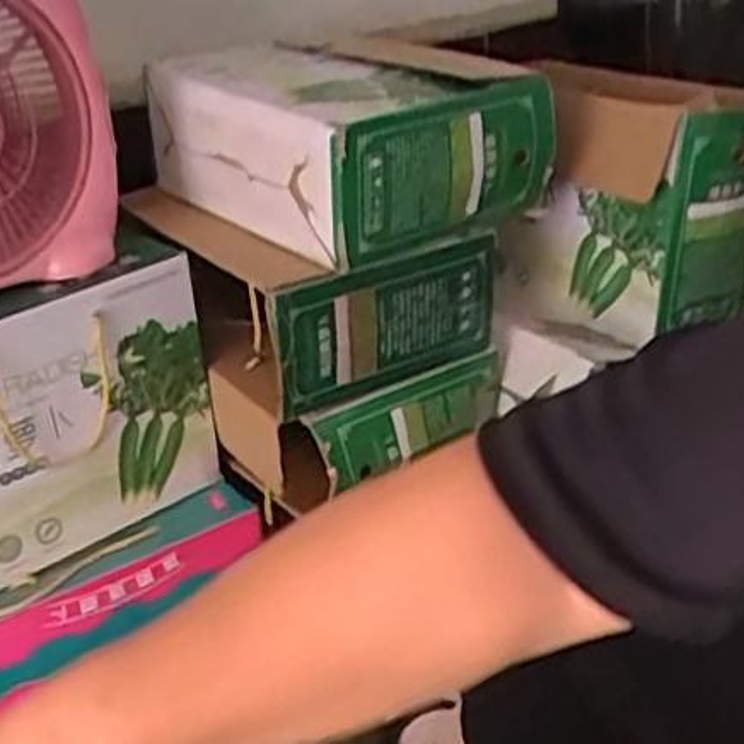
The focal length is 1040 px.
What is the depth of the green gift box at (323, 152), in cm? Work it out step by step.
Endpoints: (155, 165), (555, 141)
True size ≈ 41.7 cm
Size in the image = sqrt((555 - 155)^2 + (165 - 141)^2) = 401 px
Distance from the camera = focal length * true size / size in the image = 1040 * 41.7 / 401 = 108.1 cm
